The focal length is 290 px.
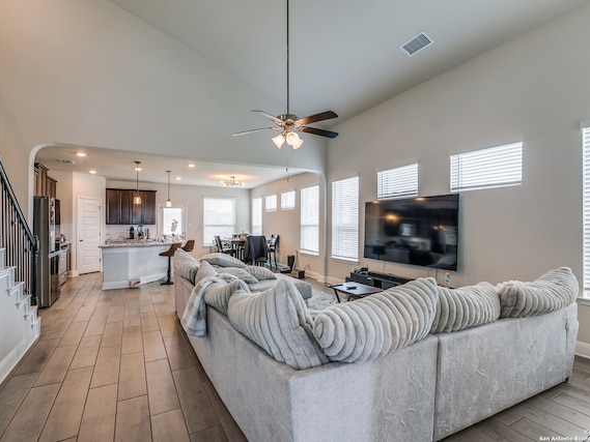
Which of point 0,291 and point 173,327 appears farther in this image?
point 173,327

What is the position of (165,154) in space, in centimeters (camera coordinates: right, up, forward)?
(-206, 105, 458)

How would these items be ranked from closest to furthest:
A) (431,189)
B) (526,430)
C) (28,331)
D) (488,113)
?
(526,430) < (28,331) < (488,113) < (431,189)

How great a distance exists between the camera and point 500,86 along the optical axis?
354cm

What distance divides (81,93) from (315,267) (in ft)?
17.6

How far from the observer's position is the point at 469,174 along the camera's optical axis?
387 cm

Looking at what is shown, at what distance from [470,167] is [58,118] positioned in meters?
5.57

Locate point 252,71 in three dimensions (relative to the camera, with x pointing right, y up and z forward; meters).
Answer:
(-0.74, 2.61, 5.03)

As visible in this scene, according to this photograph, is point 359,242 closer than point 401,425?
No

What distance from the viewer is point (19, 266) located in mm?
3325

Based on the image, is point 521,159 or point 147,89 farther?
point 147,89

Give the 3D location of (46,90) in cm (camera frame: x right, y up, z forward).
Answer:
(-328, 173, 381)

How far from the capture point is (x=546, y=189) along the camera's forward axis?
10.4 feet

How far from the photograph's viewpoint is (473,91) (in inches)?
150

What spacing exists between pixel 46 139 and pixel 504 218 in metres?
5.94

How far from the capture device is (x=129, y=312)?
170 inches

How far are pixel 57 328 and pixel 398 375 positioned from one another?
13.6ft

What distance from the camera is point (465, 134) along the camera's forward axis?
3891 millimetres

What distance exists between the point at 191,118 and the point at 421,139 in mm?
3727

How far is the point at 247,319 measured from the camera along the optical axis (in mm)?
1560

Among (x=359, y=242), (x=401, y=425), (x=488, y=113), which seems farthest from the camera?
(x=359, y=242)

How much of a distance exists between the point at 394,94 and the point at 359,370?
467cm

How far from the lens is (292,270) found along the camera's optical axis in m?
7.69
